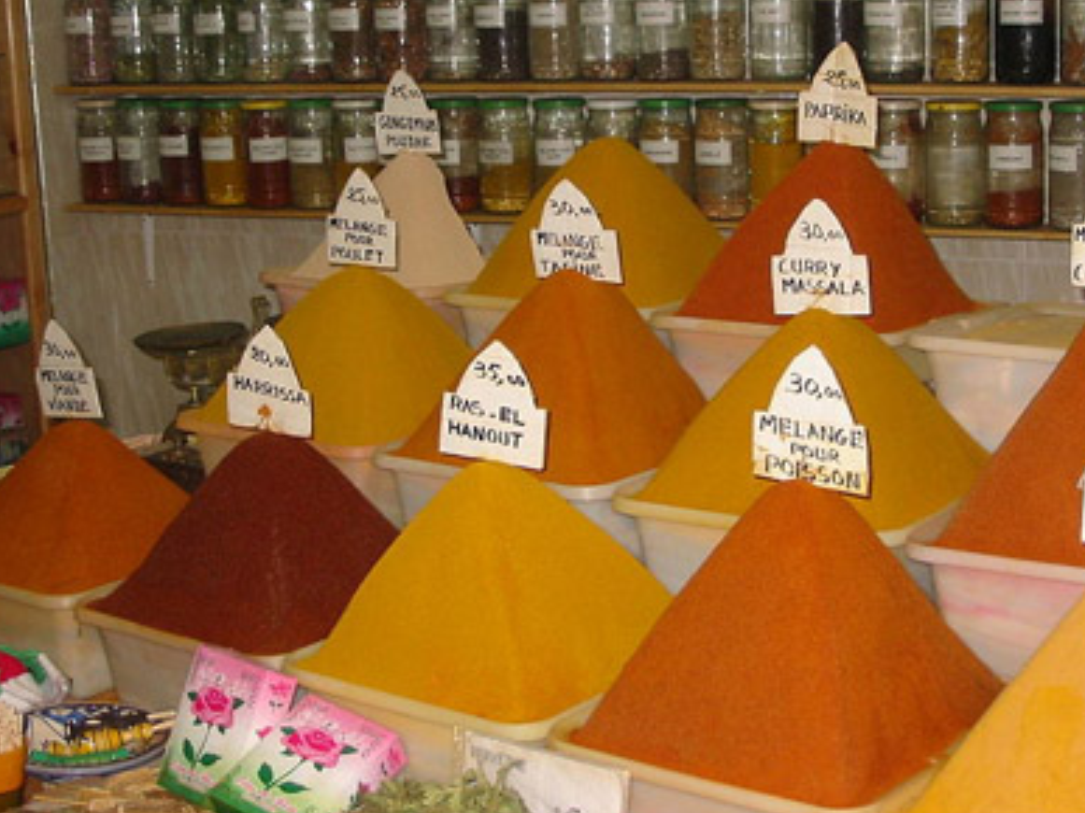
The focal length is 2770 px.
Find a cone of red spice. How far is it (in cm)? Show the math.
Location: (797, 663)
Edge pixels: (573, 735), (954, 640)
Size in the image = sqrt((954 - 573)^2 + (735 - 640)^2) = 393 px
Actual size ≈ 30.9 cm
Distance = focal length * actual size / size in the image = 2770 * 30.9 / 393 = 217.8 cm
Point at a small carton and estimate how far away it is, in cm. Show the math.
Location: (220, 719)
Edge pixels: (172, 791), (259, 665)
Size in the image = sqrt((259 - 172)^2 + (791 - 665)^2) = 153 px
Actual size ≈ 13.2 cm
Distance = focal length * actual size / size in the image = 2770 * 13.2 / 153 = 239.0 cm
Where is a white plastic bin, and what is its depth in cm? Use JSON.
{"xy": [1044, 335], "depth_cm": 263.5}
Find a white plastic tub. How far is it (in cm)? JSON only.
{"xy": [1049, 592], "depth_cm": 226.2}
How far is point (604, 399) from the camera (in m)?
2.712
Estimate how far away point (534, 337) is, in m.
2.753
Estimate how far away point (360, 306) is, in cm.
295.8
